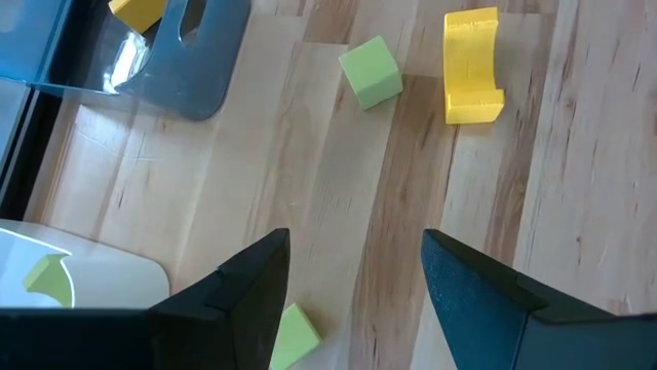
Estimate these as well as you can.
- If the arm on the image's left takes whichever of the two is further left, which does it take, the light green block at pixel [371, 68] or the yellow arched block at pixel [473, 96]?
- The light green block.
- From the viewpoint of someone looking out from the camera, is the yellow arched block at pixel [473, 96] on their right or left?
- Right.
